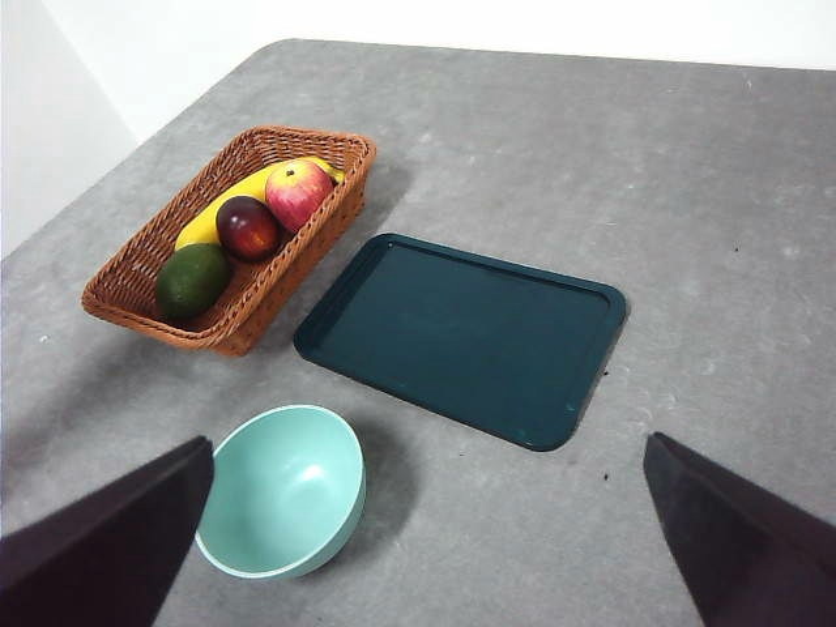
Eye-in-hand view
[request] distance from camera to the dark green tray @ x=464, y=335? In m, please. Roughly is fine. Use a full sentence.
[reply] Relative to the camera, the dark green tray @ x=464, y=335 sits at a depth of 0.51 m.
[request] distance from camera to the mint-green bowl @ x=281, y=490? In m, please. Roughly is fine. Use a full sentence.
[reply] Relative to the camera, the mint-green bowl @ x=281, y=490 sits at a depth of 0.44 m.
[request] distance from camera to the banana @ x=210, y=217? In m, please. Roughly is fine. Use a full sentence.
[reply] Relative to the camera, the banana @ x=210, y=217 sits at a depth of 0.61 m.
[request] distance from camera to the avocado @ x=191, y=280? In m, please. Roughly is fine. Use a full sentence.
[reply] Relative to the camera, the avocado @ x=191, y=280 sits at a depth of 0.55 m.
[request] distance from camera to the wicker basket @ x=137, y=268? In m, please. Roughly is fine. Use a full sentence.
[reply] Relative to the camera, the wicker basket @ x=137, y=268 sits at a depth of 0.61 m.
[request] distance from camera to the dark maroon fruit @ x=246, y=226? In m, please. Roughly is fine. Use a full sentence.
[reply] Relative to the camera, the dark maroon fruit @ x=246, y=226 sits at a depth of 0.58 m.
